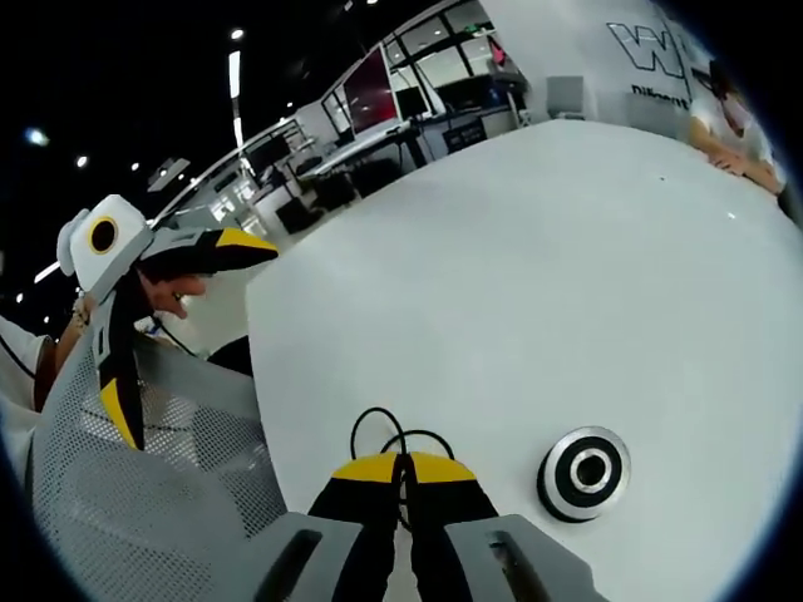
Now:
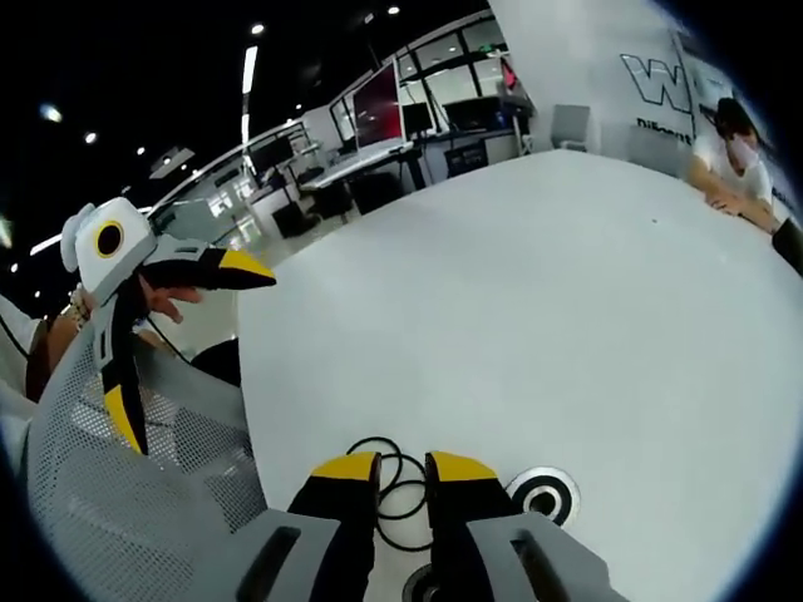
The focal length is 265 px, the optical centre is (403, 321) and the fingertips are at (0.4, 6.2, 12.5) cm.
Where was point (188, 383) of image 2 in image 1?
[196, 375]
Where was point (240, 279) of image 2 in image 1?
[239, 257]
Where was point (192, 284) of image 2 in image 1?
[192, 271]
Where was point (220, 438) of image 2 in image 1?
[232, 430]
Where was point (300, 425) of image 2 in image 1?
[314, 409]
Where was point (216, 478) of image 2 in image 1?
[230, 473]
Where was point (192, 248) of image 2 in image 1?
[189, 235]
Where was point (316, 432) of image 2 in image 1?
[333, 414]
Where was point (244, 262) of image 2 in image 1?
[242, 239]
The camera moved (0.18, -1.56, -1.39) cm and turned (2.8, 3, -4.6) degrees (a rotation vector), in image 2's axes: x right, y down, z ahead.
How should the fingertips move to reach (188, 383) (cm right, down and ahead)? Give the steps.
Match in image 1: (196, 375)
Lens distortion: too large to triangulate
Estimated depth ≈ 19.4 cm
Right of the camera ≈ -21.4 cm
Down from the camera ≈ 6.2 cm
Offset = (right, down, depth) - fingertips = (-21.4, 6.2, 19.4) - (0.4, 6.2, 12.5) = (-21.8, 0.0, 6.9) cm
Between the fingers? no
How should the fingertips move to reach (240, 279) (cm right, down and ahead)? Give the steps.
Match in image 1: (239, 257)
Lens distortion: too large to triangulate
Estimated depth ≈ 16.8 cm
Right of the camera ≈ -12.1 cm
Down from the camera ≈ -3.1 cm
Offset = (right, down, depth) - fingertips = (-12.1, -3.1, 16.8) - (0.4, 6.2, 12.5) = (-12.5, -9.3, 4.3) cm
Between the fingers? no
